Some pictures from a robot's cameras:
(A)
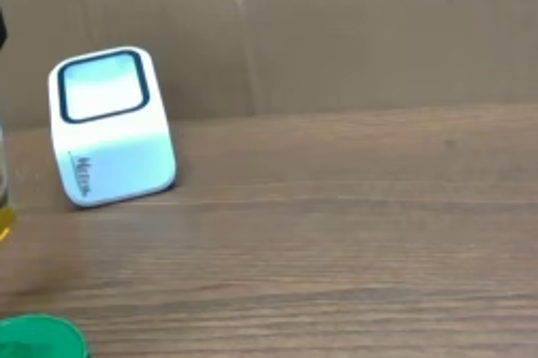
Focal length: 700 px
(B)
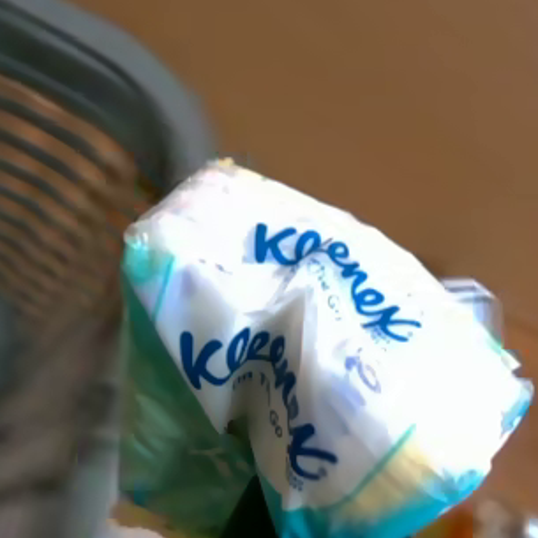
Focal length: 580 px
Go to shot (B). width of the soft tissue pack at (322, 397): 0.057 m.
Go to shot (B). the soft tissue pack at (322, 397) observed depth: 0.069 m.
